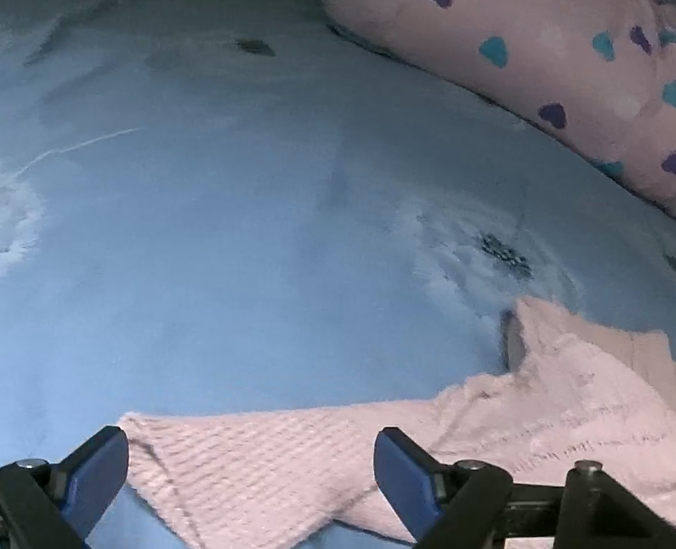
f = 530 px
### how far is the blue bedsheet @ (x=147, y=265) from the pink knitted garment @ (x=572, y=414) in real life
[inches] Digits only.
9.0

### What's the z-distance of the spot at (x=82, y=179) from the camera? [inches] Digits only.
12.2

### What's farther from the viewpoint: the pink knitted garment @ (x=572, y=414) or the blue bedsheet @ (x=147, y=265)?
blue bedsheet

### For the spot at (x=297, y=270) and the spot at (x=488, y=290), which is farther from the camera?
spot at (x=488, y=290)

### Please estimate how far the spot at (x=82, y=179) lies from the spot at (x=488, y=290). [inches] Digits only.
11.2

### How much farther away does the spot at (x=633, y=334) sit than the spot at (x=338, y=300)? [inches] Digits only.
2.7

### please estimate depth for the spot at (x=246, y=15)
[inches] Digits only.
27.9

